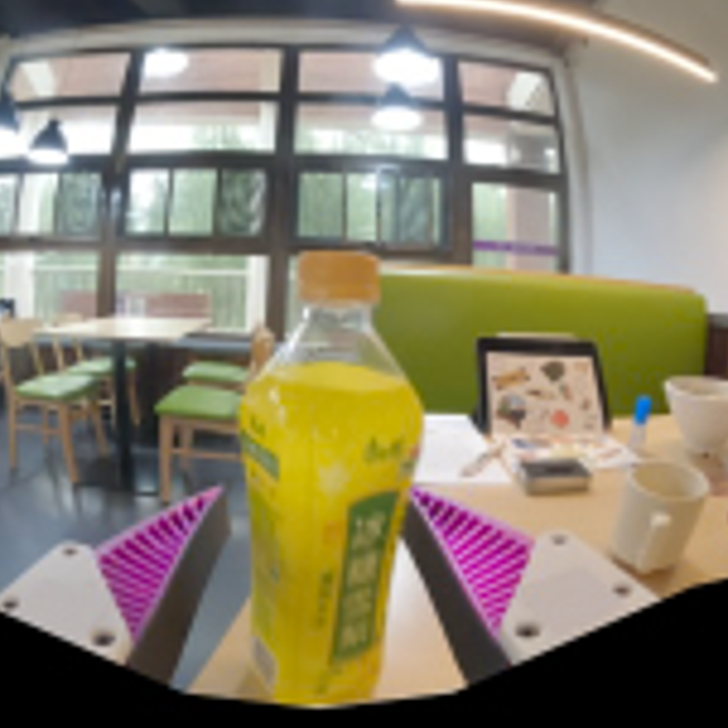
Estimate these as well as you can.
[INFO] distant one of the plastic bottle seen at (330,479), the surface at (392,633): The surface at (392,633).
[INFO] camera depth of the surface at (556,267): 331 centimeters.
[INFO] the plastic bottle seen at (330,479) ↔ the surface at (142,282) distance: 340 centimeters.
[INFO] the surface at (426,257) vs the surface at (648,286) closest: The surface at (648,286).
